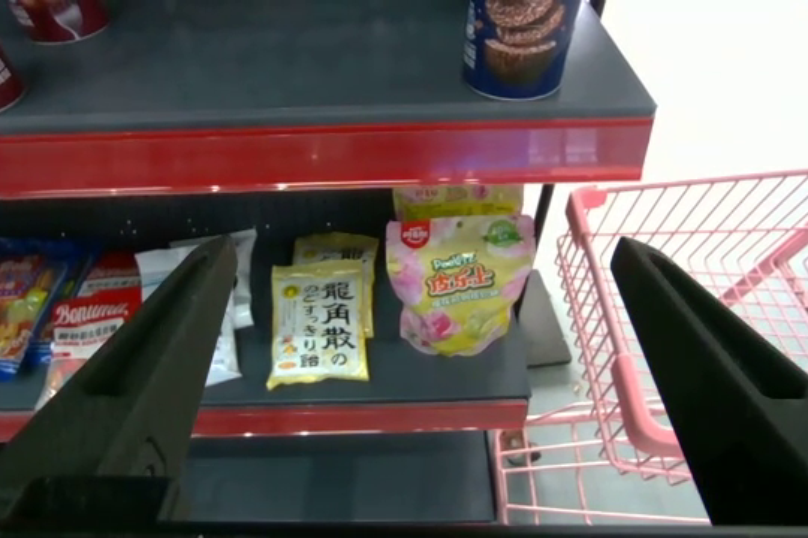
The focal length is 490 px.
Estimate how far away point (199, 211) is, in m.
0.80
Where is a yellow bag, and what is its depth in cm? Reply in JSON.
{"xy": [317, 289], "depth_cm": 70.9}
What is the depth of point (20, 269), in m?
0.74
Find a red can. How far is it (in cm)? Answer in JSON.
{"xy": [54, 27], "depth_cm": 37.4}
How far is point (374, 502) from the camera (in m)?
0.94
